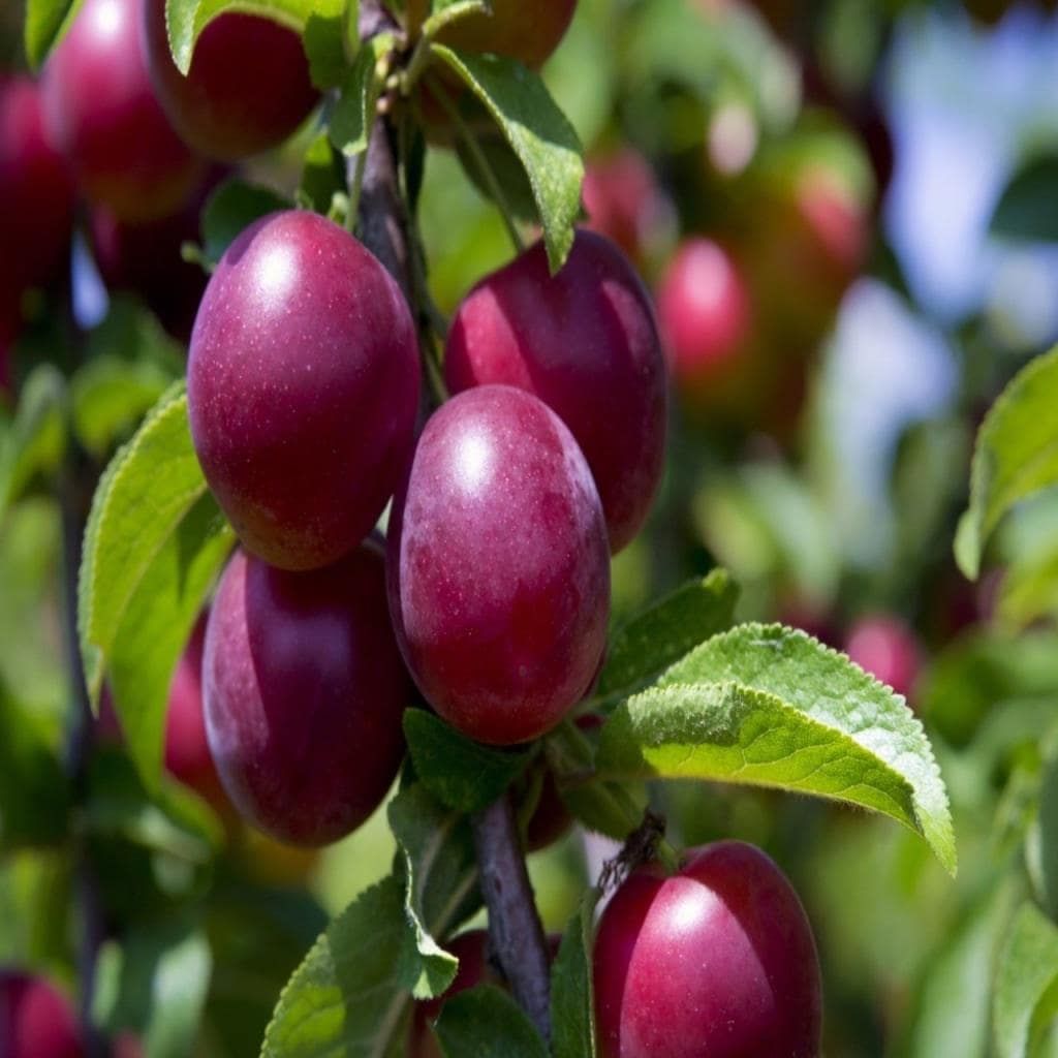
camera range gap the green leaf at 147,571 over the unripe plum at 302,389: 5.9 centimeters
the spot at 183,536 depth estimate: 39.9 centimeters
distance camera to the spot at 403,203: 38.8 centimeters
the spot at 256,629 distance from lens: 37.1 centimeters
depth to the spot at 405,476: 35.8 centimeters
